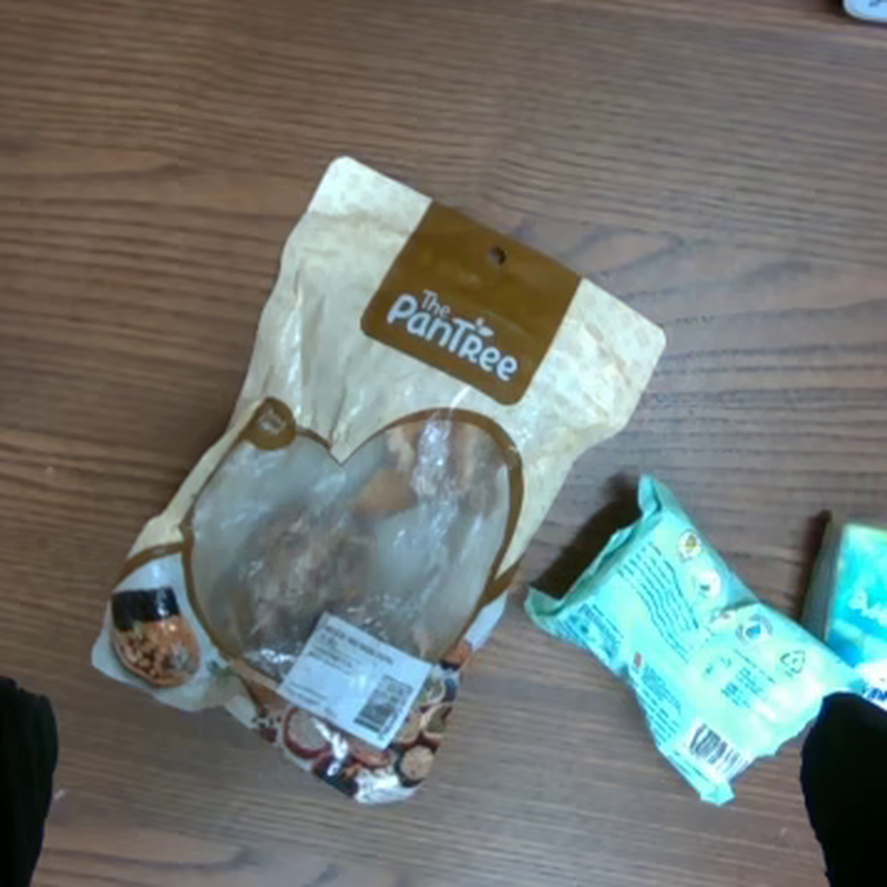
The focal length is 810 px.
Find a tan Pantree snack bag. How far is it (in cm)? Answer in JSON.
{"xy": [453, 363], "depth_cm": 30.5}
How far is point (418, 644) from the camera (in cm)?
31.3
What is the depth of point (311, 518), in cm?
31.3
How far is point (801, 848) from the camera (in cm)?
33.8
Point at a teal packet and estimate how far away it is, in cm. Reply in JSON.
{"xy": [729, 674], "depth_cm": 31.0}
